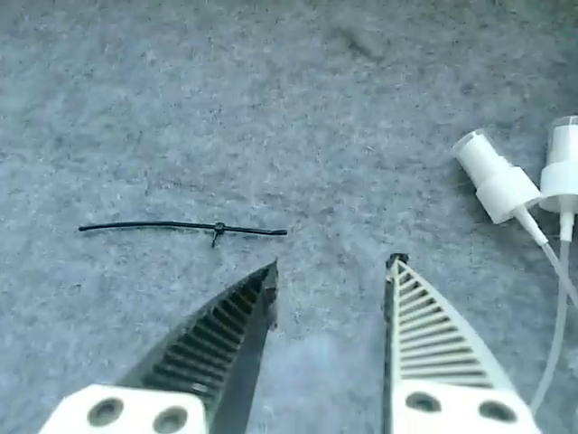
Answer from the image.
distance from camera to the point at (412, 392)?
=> 77mm
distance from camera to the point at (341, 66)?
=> 233mm
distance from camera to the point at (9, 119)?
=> 247mm
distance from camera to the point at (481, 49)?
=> 226mm
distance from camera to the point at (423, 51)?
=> 230mm
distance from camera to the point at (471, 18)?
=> 234mm
